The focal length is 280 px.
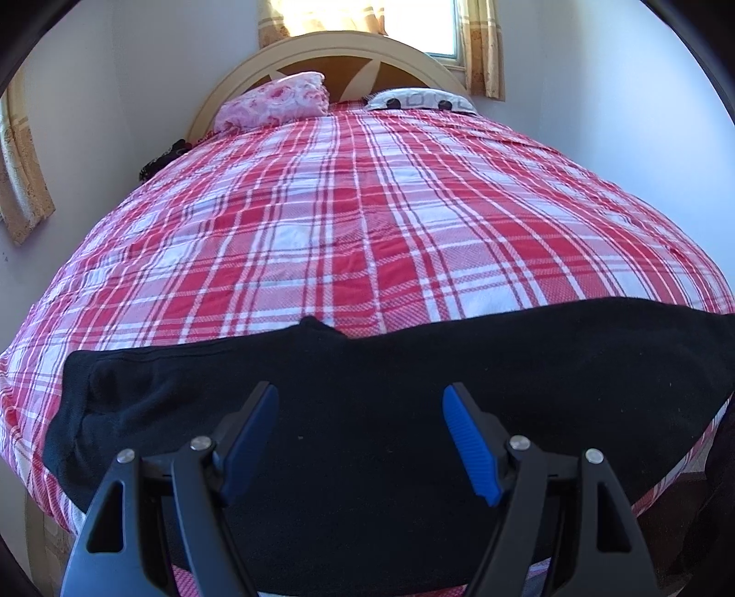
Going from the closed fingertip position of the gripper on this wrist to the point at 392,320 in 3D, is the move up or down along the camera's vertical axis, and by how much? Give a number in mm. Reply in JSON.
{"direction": "up", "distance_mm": 30}

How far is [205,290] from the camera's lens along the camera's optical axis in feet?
0.813

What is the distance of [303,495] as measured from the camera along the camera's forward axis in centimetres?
11.8

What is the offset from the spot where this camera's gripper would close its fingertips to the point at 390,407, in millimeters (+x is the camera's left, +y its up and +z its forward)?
(-17, -16, 15)

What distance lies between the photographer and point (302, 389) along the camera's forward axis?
0.156 meters

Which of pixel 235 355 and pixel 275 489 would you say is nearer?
pixel 275 489

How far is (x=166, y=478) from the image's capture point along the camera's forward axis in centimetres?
5.6

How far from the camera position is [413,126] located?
0.756 metres

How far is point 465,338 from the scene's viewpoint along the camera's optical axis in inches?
6.40

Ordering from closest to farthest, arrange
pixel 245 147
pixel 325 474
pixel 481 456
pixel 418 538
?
pixel 481 456, pixel 418 538, pixel 325 474, pixel 245 147

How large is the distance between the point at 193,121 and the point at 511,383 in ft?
6.924

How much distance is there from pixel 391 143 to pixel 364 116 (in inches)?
21.15

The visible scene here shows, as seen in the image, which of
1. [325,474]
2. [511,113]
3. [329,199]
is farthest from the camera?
[511,113]

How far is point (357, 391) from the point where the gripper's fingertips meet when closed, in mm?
24

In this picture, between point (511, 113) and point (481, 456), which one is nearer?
point (481, 456)

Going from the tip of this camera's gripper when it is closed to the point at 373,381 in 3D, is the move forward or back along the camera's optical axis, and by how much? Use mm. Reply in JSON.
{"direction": "forward", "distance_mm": 25}

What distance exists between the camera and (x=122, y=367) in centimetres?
16.1

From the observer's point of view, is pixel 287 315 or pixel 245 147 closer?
pixel 287 315

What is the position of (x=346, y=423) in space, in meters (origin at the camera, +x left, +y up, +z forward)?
(0.007, -0.059, 0.143)

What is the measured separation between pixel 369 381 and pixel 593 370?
0.149 meters

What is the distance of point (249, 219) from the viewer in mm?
341

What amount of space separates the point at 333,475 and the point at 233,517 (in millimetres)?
60

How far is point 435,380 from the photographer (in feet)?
0.493

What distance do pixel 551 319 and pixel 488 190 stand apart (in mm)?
273

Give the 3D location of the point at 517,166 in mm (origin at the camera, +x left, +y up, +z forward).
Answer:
(-351, 328, 491)

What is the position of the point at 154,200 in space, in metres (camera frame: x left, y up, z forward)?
(0.478, 0.264, 0.488)

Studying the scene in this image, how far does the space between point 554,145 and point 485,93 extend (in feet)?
2.251
